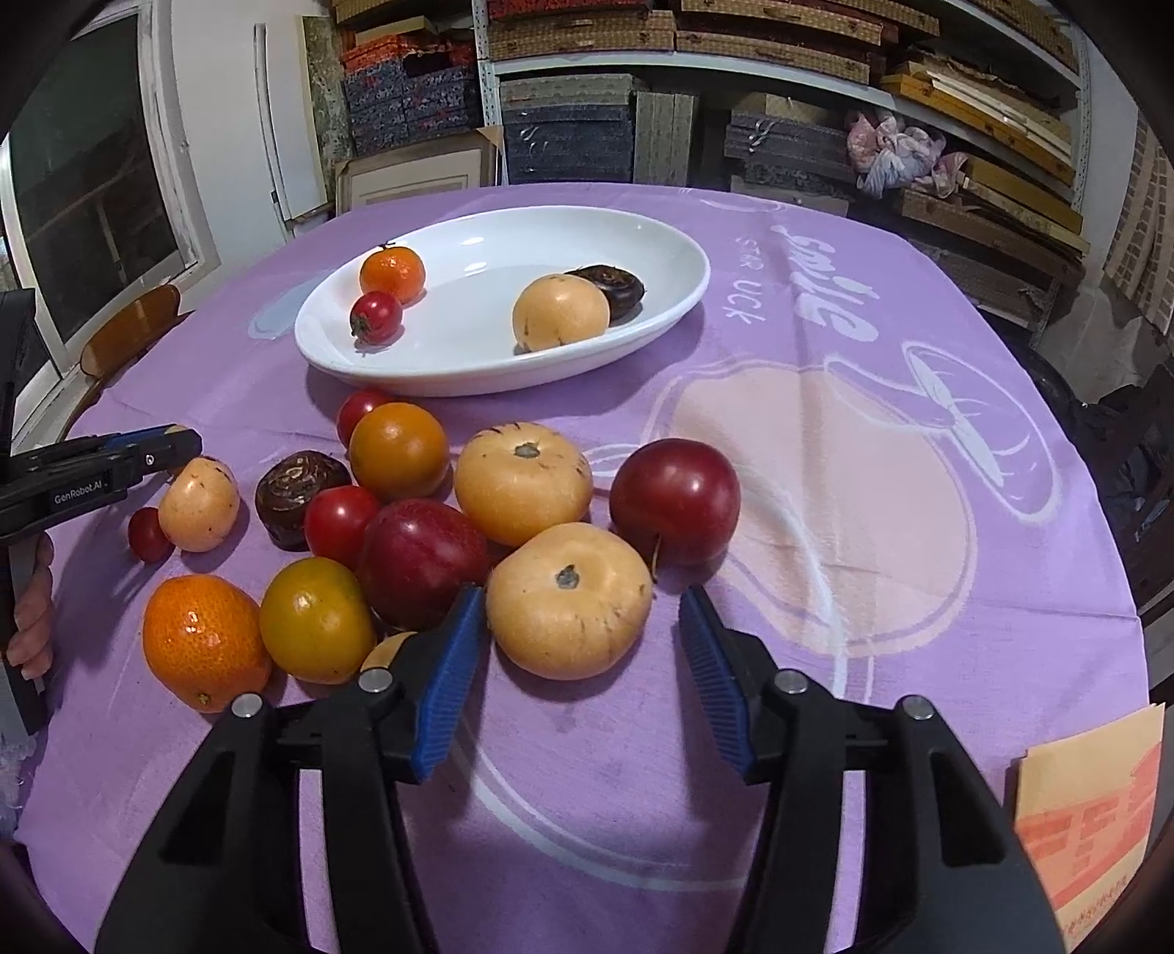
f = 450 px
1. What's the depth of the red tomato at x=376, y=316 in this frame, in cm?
About 22.3 centimetres.
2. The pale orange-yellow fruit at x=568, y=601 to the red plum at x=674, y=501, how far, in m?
I'd say 0.041 metres.
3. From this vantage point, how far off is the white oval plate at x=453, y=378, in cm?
Close to 16.9 centimetres.
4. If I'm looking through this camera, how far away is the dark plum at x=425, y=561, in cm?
Around 11.2 centimetres.
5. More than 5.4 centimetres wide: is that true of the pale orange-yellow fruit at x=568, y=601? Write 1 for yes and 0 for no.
0
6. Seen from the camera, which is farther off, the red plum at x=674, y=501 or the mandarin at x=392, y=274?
It would be the mandarin.
